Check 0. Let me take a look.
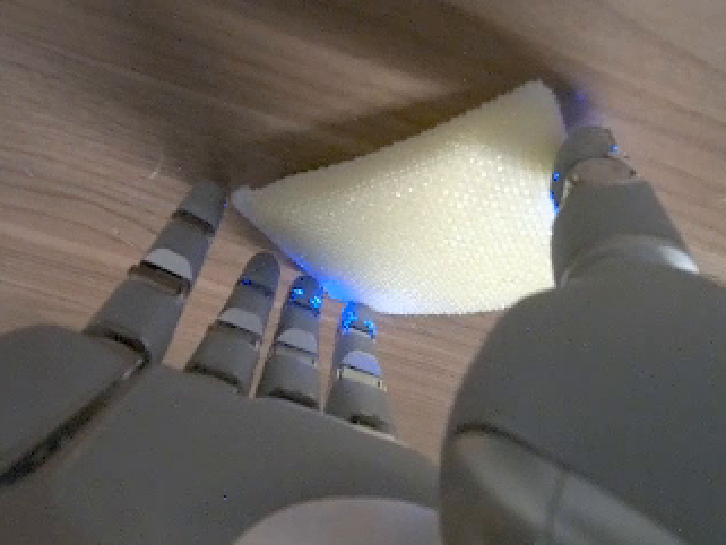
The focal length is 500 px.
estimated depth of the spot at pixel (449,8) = 128 millimetres
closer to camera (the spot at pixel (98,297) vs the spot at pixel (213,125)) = the spot at pixel (213,125)
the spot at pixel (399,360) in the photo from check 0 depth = 276 millimetres
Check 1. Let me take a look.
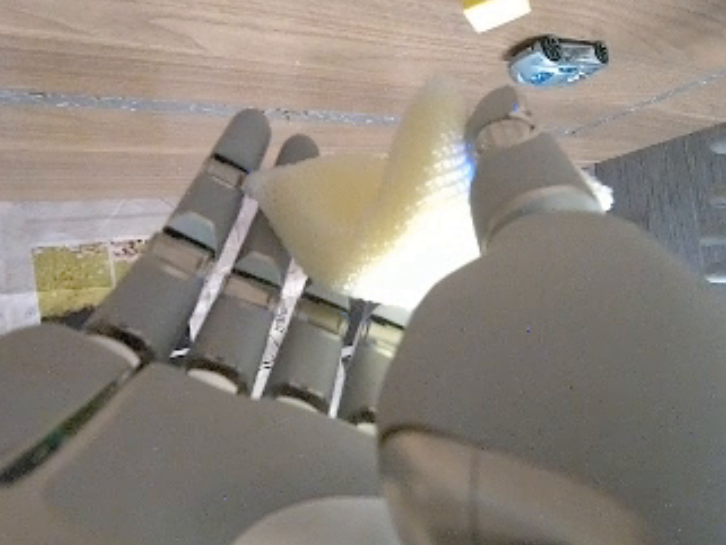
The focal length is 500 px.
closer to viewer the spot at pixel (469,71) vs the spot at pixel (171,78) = the spot at pixel (171,78)
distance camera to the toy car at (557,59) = 324 millimetres
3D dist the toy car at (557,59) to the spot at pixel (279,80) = 175 millimetres
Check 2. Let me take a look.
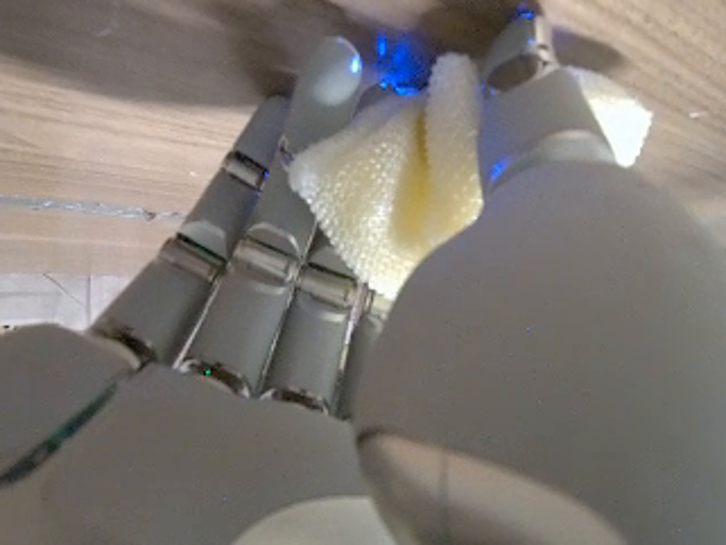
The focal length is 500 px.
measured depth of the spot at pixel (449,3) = 111 millimetres
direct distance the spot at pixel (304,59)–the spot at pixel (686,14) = 92 millimetres
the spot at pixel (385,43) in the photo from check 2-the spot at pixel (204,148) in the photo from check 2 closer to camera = the spot at pixel (385,43) in the photo from check 2
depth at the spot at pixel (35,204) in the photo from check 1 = 477 millimetres
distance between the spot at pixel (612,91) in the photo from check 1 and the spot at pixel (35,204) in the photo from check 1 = 545 millimetres
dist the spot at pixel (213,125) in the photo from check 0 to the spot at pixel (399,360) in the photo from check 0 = 159 millimetres
